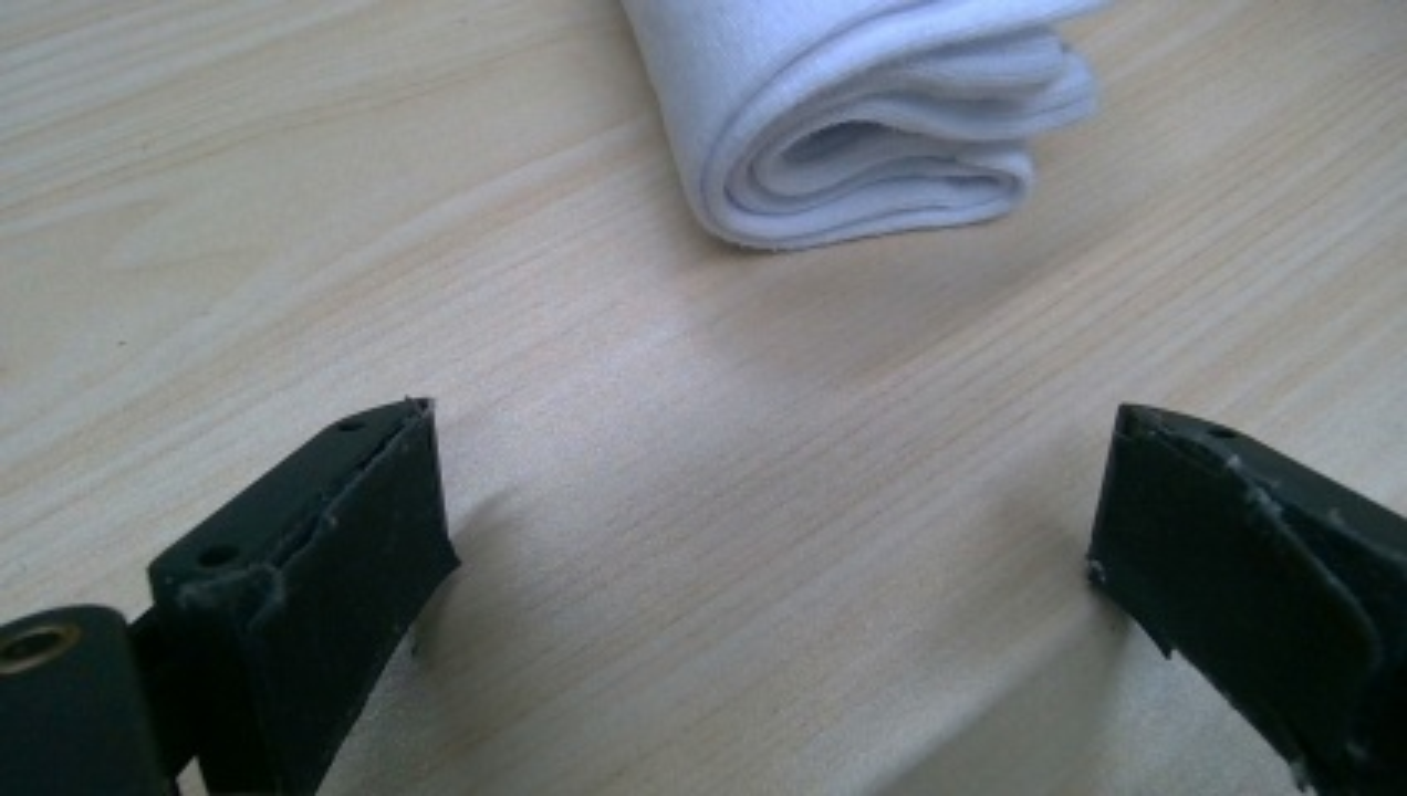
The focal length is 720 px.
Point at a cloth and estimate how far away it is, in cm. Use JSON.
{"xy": [864, 114], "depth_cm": 9.8}
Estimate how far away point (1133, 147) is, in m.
0.132
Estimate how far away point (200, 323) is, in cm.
11.7
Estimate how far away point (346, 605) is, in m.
0.069
